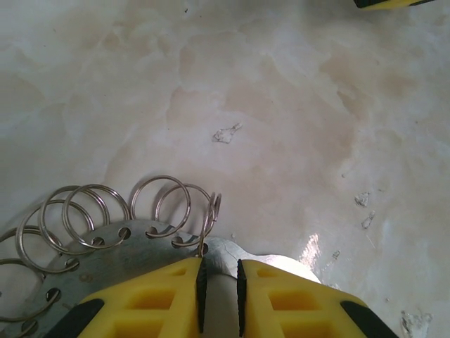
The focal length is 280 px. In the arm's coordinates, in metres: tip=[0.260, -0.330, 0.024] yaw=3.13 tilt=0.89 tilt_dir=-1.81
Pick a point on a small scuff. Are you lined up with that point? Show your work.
Small scuff: pixel (415, 324)
Spot straight below the gripper: (216, 273)
Gap right in the picture ~ 0.088 m
Gap up in the picture ~ -0.018 m
Picture right, in the arm's axes = (cos(yaw), sin(yaw)) = (cos(3.13), sin(3.13)) = (-1.000, 0.012)
Picture up, in the arm's axes = (-sin(yaw), cos(yaw)) = (-0.012, -1.000)
Move = gap right * picture right + gap up * picture up = 0.088 * (-1.000, 0.012) + (-0.018) * (-0.012, -1.000) = (-0.088, 0.019) m
New position = tip + move = (0.260, -0.330) + (-0.088, 0.019) = (0.172, -0.311) m
Length of the move = sqrt((-0.088)**2 + 0.019**2) = 0.090 m
Lined up (within 0.02 m)? 0.090 >= 0.02, so no
